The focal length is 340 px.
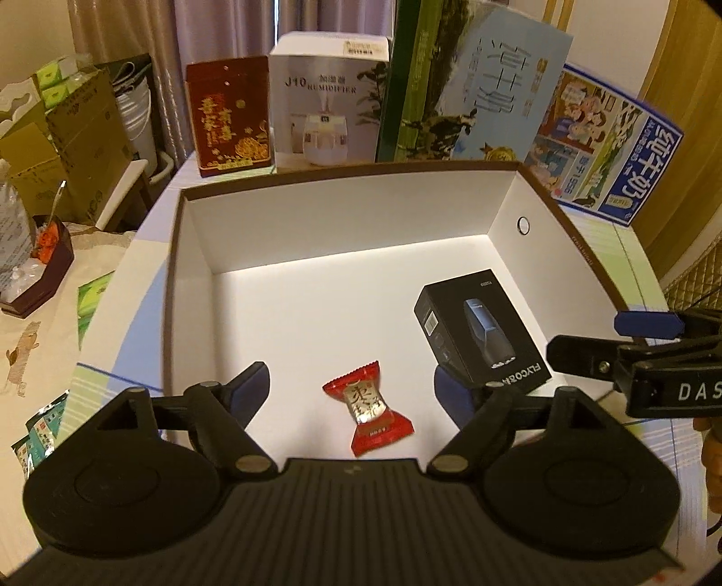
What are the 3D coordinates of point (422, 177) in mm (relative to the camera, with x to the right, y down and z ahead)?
(69, -106, 307)

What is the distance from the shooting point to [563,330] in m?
0.296

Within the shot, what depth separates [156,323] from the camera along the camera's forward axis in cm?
30.6

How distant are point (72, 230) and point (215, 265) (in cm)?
80.2

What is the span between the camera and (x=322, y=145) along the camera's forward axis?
15.88 inches

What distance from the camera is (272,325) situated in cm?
31.8

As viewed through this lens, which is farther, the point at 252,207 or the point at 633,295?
the point at 633,295

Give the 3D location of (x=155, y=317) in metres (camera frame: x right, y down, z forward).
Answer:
(-0.204, 0.031, 0.310)

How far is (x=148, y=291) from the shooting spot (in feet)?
1.070

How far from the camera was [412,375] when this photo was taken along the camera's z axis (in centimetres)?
29.8

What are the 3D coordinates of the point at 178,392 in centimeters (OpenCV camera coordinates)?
(-10.2, 6.2, 17.5)

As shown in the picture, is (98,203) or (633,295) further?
(98,203)

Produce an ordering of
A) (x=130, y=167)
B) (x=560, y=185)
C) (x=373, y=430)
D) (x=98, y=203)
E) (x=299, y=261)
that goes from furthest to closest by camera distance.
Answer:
(x=130, y=167)
(x=98, y=203)
(x=560, y=185)
(x=299, y=261)
(x=373, y=430)

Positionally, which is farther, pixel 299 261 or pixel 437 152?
pixel 437 152

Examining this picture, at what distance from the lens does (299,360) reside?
0.299 metres

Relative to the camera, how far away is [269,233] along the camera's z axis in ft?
1.037

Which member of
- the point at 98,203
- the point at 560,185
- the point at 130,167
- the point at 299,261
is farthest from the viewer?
the point at 130,167

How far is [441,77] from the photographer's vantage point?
31.1 centimetres

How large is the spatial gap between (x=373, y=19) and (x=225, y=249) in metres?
1.129

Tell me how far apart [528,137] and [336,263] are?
0.300m

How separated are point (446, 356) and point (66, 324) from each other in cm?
79.3

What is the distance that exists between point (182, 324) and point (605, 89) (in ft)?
1.840

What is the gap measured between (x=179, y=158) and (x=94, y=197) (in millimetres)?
644
